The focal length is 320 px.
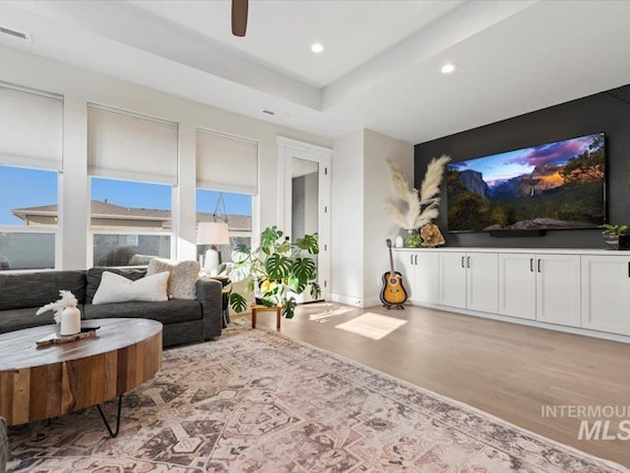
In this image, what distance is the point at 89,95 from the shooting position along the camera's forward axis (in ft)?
11.0

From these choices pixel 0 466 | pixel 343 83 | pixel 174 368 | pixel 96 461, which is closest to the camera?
pixel 0 466

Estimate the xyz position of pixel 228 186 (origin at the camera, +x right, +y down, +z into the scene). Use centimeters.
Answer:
(-117, -67, 435)

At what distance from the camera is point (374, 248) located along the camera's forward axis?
16.6 feet

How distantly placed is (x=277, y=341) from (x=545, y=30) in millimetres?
3579

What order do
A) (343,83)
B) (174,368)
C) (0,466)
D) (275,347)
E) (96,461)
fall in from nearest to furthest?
1. (0,466)
2. (96,461)
3. (174,368)
4. (275,347)
5. (343,83)

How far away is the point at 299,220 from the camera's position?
509 centimetres

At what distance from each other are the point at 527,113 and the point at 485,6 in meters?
2.26

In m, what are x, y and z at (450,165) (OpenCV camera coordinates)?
(2.15, -1.13, 5.02)

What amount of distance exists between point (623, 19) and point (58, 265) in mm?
5390

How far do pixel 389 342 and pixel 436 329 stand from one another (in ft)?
2.63

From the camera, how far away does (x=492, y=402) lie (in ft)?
6.35

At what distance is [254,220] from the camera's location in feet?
15.2

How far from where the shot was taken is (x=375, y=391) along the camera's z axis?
2.08 metres

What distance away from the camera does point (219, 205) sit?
438 centimetres

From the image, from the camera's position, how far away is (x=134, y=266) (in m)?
3.64

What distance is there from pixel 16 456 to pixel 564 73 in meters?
5.05

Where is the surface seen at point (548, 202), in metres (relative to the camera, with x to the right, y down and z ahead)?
(2.96, -0.43, 3.96)

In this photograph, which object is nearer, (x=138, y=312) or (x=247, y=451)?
(x=247, y=451)

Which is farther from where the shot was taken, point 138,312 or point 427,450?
point 138,312

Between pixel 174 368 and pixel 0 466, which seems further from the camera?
pixel 174 368

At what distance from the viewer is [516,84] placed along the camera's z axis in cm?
345

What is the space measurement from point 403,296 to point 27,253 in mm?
4459
